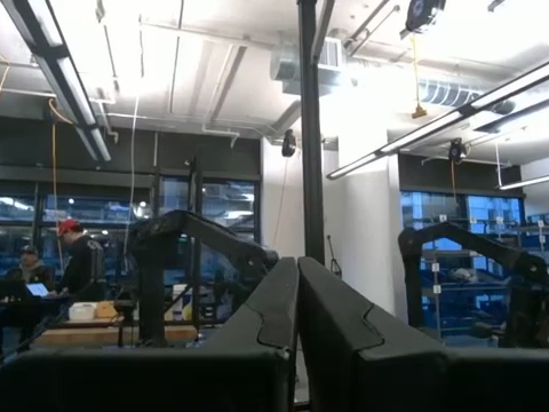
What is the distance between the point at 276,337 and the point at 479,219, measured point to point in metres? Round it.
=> 5.8 m
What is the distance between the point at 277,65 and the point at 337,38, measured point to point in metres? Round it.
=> 0.6 m
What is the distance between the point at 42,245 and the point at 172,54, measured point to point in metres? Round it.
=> 2.4 m
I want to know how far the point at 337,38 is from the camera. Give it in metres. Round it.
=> 3.1 m
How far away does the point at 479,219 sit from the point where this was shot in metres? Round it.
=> 5.2 m
